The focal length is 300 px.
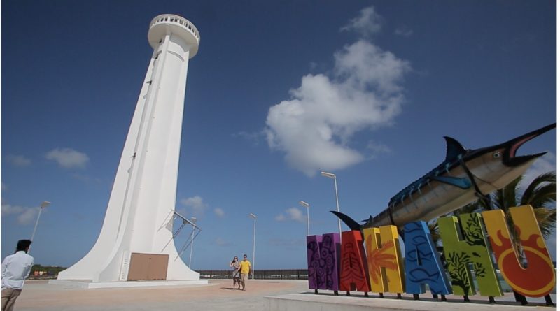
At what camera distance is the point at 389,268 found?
904 cm

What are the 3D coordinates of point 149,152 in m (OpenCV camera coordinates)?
(-11.53, -0.31, 26.75)

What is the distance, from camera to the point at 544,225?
13836 mm

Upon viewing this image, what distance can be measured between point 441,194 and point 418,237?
169 centimetres

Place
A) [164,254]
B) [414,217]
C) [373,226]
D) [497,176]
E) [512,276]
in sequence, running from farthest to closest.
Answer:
[164,254] → [373,226] → [414,217] → [497,176] → [512,276]

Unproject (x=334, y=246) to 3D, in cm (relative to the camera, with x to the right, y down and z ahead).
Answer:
(194, 325, 1083)

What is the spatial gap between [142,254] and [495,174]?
2352 centimetres

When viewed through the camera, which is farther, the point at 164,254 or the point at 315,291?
the point at 164,254

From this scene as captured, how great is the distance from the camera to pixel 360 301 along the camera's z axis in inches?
337

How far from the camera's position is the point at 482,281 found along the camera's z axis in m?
7.39

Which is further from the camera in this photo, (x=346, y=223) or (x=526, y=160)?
(x=346, y=223)

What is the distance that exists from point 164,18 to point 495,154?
33991 millimetres

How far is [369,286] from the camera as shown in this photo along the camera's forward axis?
9523mm

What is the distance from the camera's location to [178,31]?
32.9 meters

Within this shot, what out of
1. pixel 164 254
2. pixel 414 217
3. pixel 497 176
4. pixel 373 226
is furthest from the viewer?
pixel 164 254

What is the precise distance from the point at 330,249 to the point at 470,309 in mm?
4847

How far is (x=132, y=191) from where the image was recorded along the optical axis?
26.1 m

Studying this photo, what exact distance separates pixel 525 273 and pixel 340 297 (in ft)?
16.3

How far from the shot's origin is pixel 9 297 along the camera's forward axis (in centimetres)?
593

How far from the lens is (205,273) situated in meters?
43.9

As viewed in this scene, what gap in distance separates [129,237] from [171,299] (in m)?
12.8

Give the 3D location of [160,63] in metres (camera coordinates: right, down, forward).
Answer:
(-11.93, -9.17, 30.28)

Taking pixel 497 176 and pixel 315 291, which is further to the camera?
pixel 315 291
